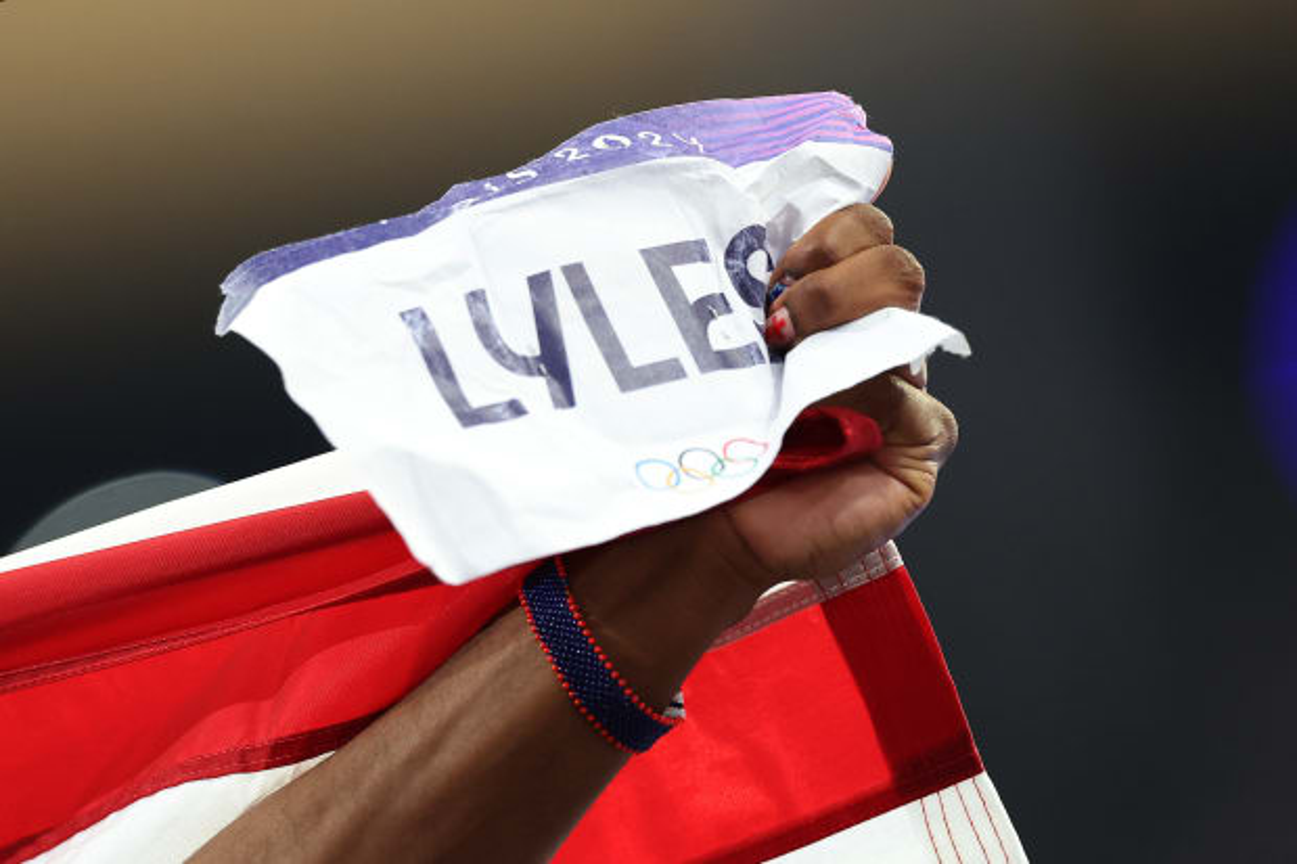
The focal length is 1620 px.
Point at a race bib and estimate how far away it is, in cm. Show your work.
Location: (576, 331)
Opposite edges: (319, 419), (890, 168)
Apparent size = √((890 - 319)² + (419 - 168)²) = 624 px
Actual size ≈ 20.2 cm
Depth = focal length · actual size / apparent size = 1620 · 20.2 / 624 = 52.4 cm
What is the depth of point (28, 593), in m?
0.61
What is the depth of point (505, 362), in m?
0.51
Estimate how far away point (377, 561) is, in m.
0.65
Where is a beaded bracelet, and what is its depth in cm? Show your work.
Location: (588, 666)
Opposite edges: (528, 576), (647, 747)
Apparent size = √((647 - 528)² + (747 - 576)²) = 208 px
Actual size ≈ 6.9 cm
Depth = focal length · actual size / apparent size = 1620 · 6.9 / 208 = 53.7 cm
